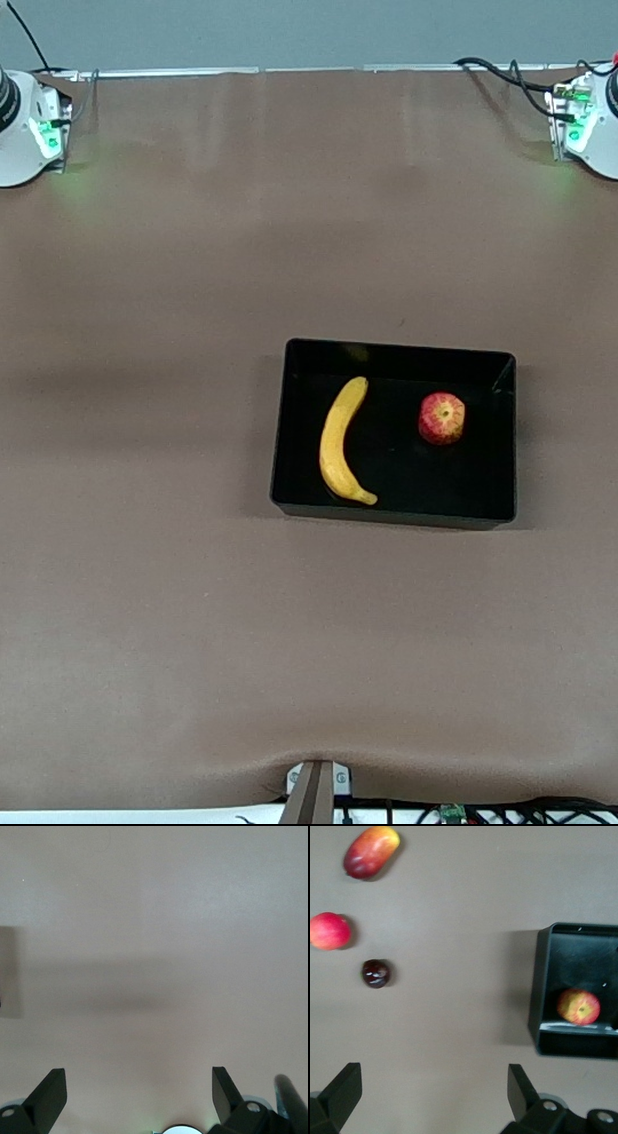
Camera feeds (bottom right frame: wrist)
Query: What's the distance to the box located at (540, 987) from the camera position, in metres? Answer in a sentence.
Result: The distance between the lens and the box located at (540, 987) is 0.464 metres.
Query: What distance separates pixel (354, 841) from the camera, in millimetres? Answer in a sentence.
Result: Along the camera's viewing axis, pixel (354, 841) is 451 millimetres out.
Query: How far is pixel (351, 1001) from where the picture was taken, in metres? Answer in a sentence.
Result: The distance between the lens and pixel (351, 1001) is 0.554 metres.
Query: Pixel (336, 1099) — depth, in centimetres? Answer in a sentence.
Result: Relative to the camera, pixel (336, 1099) sits at a depth of 11.5 centimetres.
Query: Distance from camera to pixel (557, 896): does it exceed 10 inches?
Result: yes
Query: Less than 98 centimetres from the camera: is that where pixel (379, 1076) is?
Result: yes
